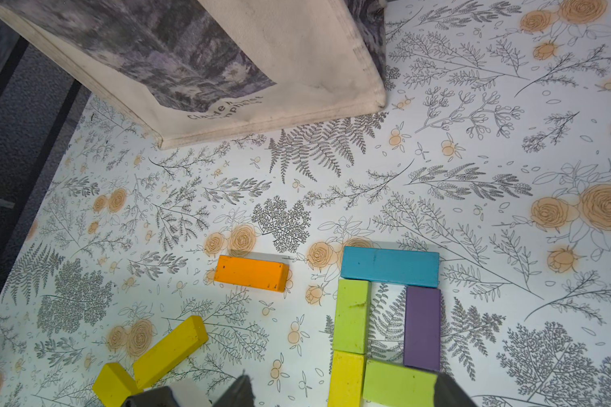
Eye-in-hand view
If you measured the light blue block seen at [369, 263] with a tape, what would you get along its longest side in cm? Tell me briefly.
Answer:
The longest visible dimension of the light blue block seen at [369, 263] is 8.8 centimetres.
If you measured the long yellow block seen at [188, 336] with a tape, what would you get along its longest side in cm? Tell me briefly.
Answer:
The longest visible dimension of the long yellow block seen at [188, 336] is 9.5 centimetres.
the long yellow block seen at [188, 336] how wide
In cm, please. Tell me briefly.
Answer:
The width of the long yellow block seen at [188, 336] is 3.4 centimetres.
